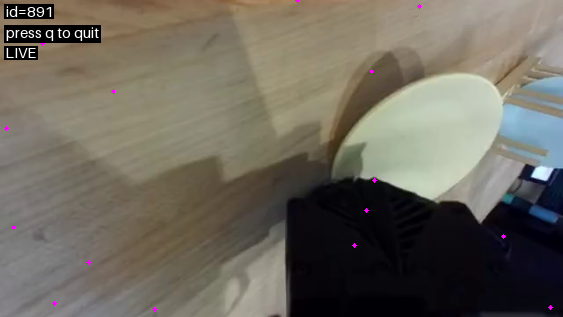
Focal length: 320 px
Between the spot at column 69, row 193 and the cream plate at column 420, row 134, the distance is 176 millimetres.
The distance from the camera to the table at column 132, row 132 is 103 millimetres.
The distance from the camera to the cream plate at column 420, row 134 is 190 millimetres.
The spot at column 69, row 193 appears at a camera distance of 98 millimetres.
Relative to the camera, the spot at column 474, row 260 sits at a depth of 129 millimetres.
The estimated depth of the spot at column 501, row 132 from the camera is 404 millimetres.
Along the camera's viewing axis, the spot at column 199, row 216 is 139 millimetres out.
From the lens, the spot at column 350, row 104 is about 181 millimetres away.
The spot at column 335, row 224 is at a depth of 148 millimetres.
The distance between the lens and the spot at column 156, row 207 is 121 millimetres.
